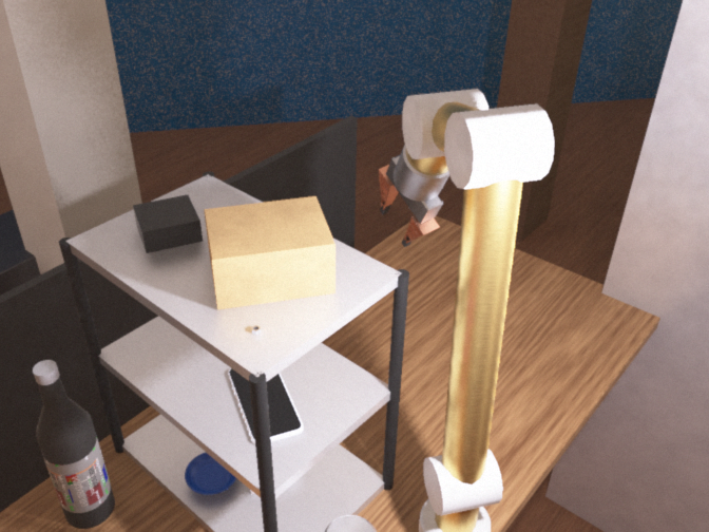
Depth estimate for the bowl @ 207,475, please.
45.2 in
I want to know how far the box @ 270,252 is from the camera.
32.3 in
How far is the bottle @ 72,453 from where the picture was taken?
39.0 in
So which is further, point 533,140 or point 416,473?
point 416,473
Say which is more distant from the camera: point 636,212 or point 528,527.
point 528,527
